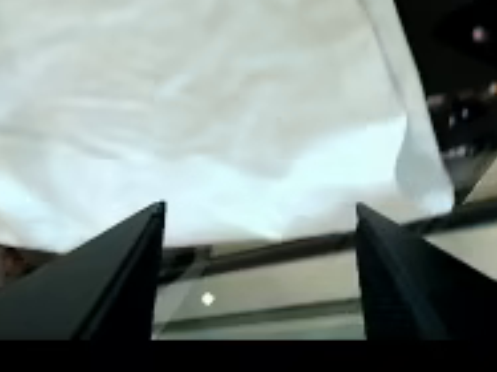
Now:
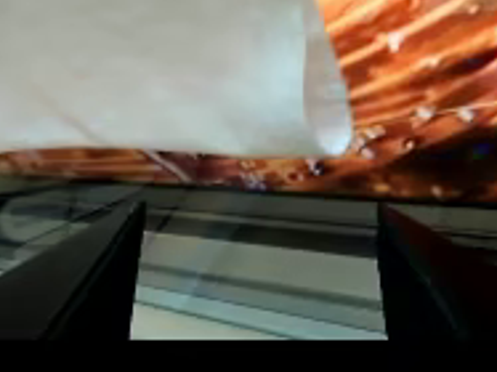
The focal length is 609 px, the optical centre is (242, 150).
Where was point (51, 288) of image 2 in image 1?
on the gripper
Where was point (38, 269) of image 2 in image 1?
on the gripper
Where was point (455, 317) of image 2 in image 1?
on the gripper
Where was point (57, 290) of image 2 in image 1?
on the gripper
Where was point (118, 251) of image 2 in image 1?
on the gripper
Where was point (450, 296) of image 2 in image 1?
on the gripper
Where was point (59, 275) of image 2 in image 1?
on the gripper
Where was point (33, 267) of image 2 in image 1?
on the gripper
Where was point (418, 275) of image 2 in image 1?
on the gripper
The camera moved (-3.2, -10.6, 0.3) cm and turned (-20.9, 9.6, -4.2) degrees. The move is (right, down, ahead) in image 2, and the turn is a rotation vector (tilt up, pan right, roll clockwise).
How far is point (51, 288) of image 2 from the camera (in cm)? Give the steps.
Same point in image 1: it moves with the camera, so can't triangulate
Depth ≈ 11.3 cm
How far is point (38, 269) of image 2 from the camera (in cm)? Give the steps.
Same point in image 1: it moves with the camera, so can't triangulate
Depth ≈ 12.1 cm
